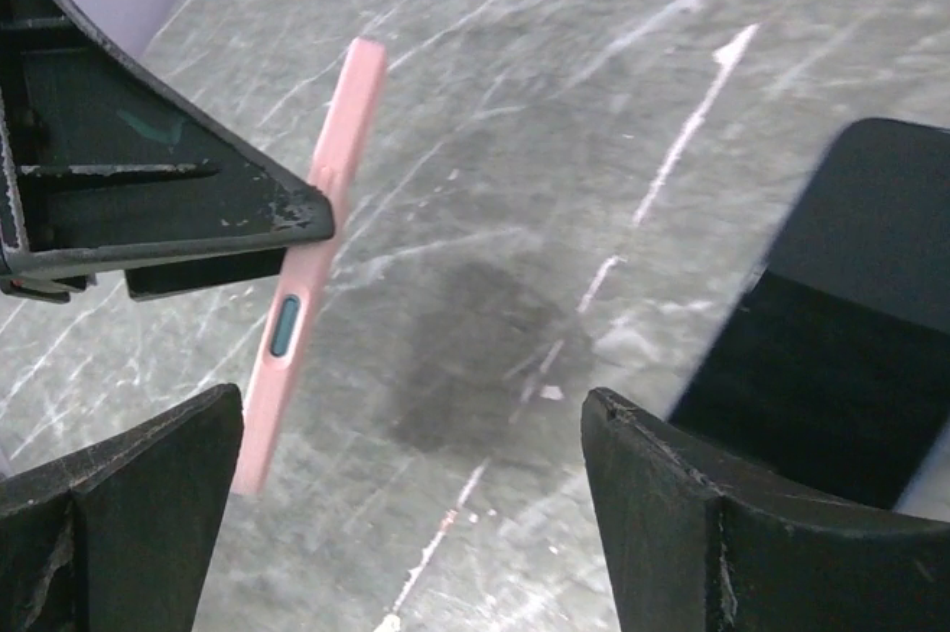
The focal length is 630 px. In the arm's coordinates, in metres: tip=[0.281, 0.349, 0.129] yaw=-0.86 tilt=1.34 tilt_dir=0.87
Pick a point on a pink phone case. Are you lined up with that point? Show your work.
Pink phone case: pixel (303, 267)
Spot straight below the gripper: (584, 476)
Gap right in the image ≈ -0.037 m
Gap up in the image ≈ 0.045 m
Image right, in the arm's axes = (cos(yaw), sin(yaw)) = (cos(-0.86), sin(-0.86)) = (0.652, -0.758)
Image up, in the arm's axes = (-sin(yaw), cos(yaw)) = (0.758, 0.652)
Move = gap right × image right + gap up × image up = -0.037 × (0.652, -0.758) + 0.045 × (0.758, 0.652) = (0.010, 0.057) m
Goal = tip + move = (0.281, 0.349) + (0.010, 0.057) = (0.291, 0.406) m
Length of the move = √(0.010² + 0.057²) = 0.058 m
Lined up (within 0.02 m)? 0.058 ≥ 0.02, so no
